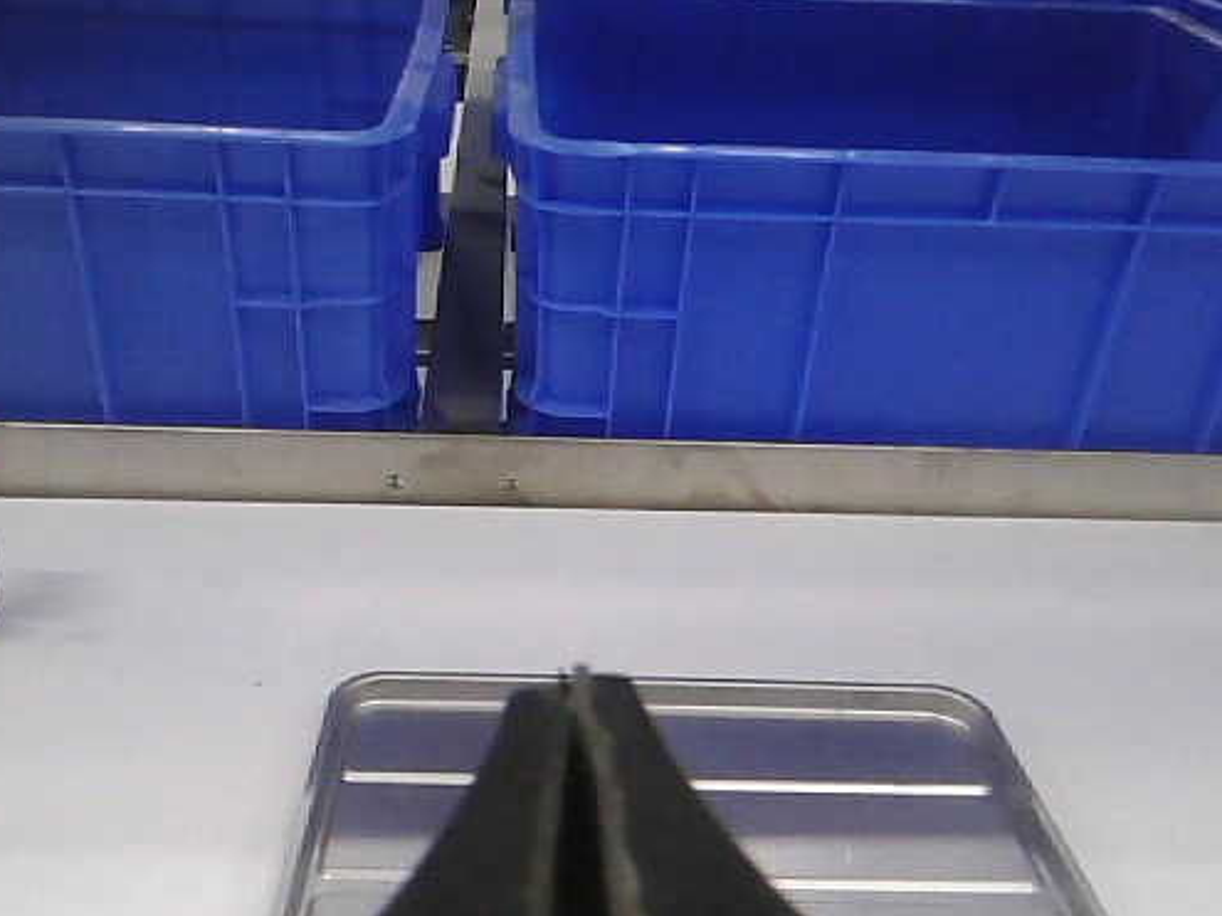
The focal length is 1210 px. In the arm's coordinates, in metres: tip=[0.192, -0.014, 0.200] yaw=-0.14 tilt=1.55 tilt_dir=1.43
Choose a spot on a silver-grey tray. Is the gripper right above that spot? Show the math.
Silver-grey tray: pixel (855, 843)
Spot straight below the gripper: below the image
Gap right in the image ≈ 0.092 m
Gap up in the image ≈ 0.217 m
Image right, in the arm's axes = (cos(yaw), sin(yaw)) = (cos(-0.14), sin(-0.14)) = (0.990, -0.140)
Image up, in the arm's axes = (-sin(yaw), cos(yaw)) = (0.140, 0.990)
Move = gap right × image right + gap up × image up = 0.092 × (0.990, -0.140) + 0.217 × (0.140, 0.990) = (0.121, 0.202) m
Target = tip + move = (0.192, -0.014) + (0.121, 0.202) = (0.313, 0.188) m
Length of the move = √(0.121² + 0.202²) = 0.235 m
Lined up (within 0.02 m)? 0.235 ≥ 0.02, so no
